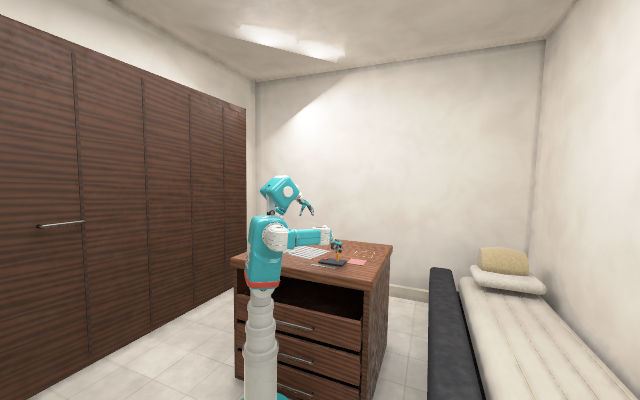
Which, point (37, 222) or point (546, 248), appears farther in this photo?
point (546, 248)

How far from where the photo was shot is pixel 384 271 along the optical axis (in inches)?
69.65

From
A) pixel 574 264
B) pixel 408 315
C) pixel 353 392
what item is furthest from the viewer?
pixel 408 315

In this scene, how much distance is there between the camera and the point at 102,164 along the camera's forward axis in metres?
1.817

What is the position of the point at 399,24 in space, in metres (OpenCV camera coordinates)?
(0.668, -1.475, 2.221)

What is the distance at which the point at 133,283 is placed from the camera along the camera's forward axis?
2047 millimetres

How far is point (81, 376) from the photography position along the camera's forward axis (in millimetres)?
1707

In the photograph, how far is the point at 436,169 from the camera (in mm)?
2837

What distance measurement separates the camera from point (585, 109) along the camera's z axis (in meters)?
1.728

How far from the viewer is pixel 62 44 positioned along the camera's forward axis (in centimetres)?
159.3

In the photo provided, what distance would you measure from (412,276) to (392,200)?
89.3 cm

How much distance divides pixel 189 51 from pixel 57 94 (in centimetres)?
138.9

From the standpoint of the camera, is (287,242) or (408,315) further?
(408,315)

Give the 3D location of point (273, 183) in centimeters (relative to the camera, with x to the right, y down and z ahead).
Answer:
(-20.3, -7.2, 115.2)

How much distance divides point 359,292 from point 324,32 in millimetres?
2238

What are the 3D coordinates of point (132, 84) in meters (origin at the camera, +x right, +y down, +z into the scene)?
(-1.400, -0.862, 1.972)

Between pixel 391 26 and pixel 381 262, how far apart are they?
1.982m

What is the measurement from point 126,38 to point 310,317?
2.524m

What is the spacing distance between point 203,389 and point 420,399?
1.312 metres

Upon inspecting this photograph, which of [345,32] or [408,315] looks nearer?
[345,32]

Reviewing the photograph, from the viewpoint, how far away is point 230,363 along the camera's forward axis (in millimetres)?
1848

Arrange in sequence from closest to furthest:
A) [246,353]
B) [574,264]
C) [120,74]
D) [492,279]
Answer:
[246,353] → [574,264] → [120,74] → [492,279]

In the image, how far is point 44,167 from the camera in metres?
1.545
